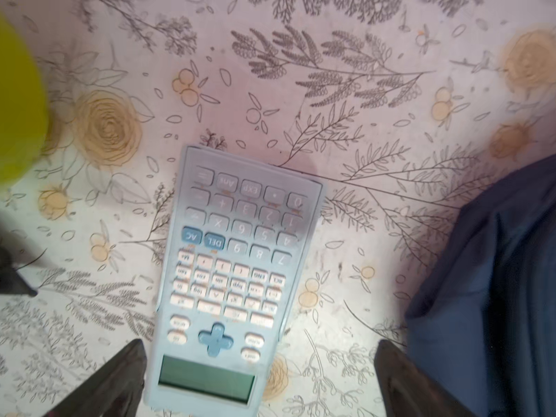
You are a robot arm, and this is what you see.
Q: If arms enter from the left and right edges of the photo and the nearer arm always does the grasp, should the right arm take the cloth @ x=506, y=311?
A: Yes.
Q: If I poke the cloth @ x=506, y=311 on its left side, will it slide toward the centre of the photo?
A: No.
